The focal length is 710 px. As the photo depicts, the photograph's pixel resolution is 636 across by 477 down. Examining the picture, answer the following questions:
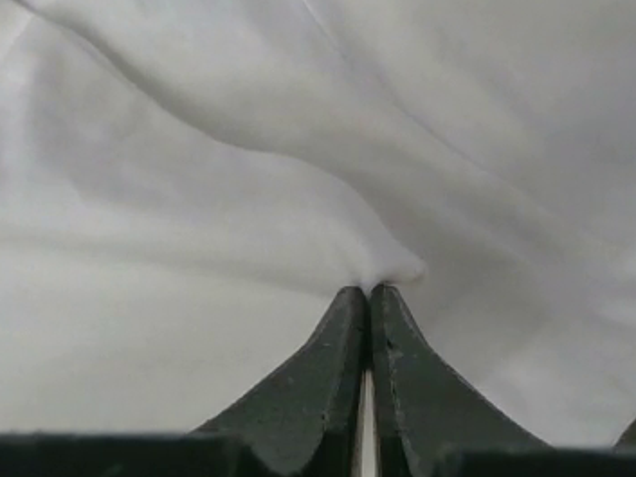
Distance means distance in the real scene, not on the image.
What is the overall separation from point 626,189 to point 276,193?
0.10 metres

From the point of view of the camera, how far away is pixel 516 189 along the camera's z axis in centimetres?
19.3

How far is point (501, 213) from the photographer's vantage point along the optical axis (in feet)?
0.64

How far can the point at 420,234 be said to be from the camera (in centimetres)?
19.7

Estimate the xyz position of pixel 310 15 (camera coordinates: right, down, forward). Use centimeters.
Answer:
(-0.2, -6.1, 19.2)

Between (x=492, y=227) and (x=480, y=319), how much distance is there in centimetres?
2.7

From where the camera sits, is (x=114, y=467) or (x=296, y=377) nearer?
(x=114, y=467)

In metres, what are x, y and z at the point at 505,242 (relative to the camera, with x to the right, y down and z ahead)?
(0.053, 0.001, 0.197)

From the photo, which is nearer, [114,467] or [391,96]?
[114,467]

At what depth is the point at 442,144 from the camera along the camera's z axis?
0.636 feet

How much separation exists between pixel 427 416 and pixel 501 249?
0.404 ft

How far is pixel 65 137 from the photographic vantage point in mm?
208

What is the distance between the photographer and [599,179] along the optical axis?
18.9 centimetres

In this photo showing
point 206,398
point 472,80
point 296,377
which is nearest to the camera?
point 296,377

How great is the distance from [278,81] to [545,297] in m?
0.10

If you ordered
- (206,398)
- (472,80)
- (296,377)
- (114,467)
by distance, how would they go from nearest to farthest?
(114,467) < (296,377) < (472,80) < (206,398)

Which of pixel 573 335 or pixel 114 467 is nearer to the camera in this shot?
pixel 114 467

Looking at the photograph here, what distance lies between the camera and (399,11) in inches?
7.44

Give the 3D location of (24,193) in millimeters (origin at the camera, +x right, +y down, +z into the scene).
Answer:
(-82, -13, 207)

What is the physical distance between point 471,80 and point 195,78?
3.04 inches

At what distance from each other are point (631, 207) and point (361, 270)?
3.05 inches

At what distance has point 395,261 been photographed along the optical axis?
7.62 inches

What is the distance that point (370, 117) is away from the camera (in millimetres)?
196
